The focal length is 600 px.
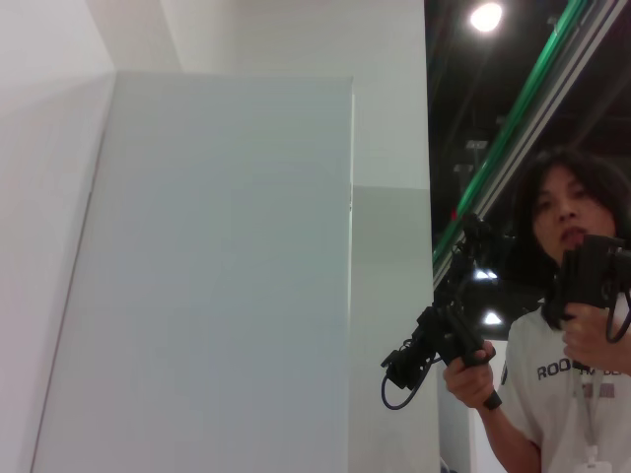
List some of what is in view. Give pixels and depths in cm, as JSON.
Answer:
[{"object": "ceiling lamp", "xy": [486, 15], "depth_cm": 365.1}]

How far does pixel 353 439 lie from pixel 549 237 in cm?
103.1

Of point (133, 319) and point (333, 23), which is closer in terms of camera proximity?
point (133, 319)

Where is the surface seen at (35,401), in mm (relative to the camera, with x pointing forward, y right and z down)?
(741, -334, 198)

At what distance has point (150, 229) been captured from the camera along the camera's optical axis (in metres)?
0.85

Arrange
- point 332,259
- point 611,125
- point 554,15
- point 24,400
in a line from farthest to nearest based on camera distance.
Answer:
point 611,125 > point 554,15 > point 332,259 > point 24,400

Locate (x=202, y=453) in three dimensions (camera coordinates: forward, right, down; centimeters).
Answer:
(74.4, -13.1, 26.4)

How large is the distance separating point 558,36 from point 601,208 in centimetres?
247.8

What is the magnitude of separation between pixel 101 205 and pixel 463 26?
3.78m

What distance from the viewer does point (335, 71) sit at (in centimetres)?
238.2

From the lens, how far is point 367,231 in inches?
84.21

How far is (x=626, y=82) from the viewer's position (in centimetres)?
395.4

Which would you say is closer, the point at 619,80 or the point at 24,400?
the point at 24,400

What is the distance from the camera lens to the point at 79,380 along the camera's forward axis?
0.77m

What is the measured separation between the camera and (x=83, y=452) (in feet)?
2.43

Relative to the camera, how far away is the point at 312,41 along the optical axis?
2.42 m

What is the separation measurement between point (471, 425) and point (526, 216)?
1.84 metres

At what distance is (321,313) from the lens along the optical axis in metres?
0.82
